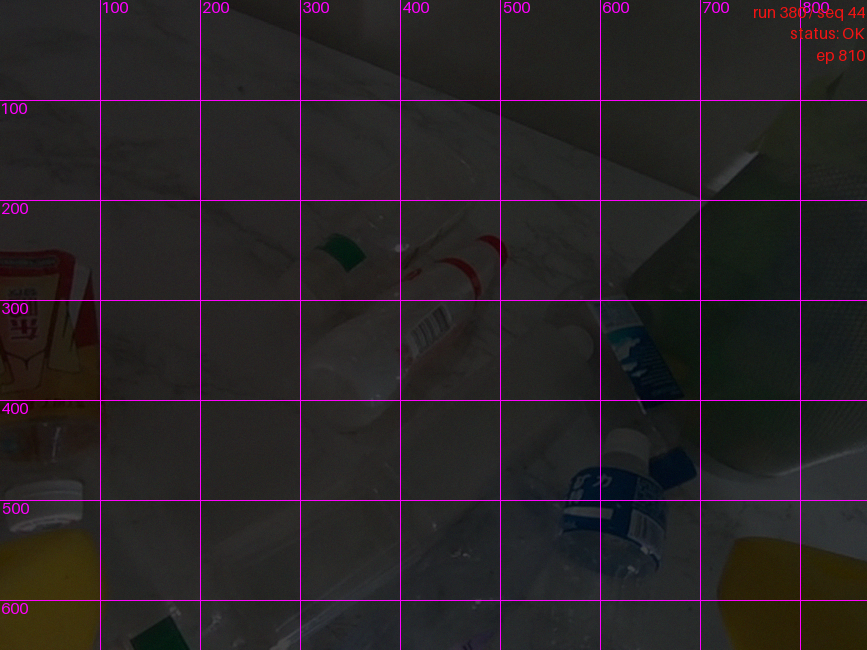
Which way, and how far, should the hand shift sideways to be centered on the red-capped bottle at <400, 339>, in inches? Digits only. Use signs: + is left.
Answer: 0.3
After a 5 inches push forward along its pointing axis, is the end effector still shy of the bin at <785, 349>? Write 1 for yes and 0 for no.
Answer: 1
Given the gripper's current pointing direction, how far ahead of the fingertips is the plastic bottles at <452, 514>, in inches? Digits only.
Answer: 7.4
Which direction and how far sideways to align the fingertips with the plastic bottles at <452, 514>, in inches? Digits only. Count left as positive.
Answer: -0.8
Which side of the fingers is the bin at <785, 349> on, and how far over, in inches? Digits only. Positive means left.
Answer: -9.1
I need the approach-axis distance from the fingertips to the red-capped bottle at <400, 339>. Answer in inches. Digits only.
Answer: 10.0
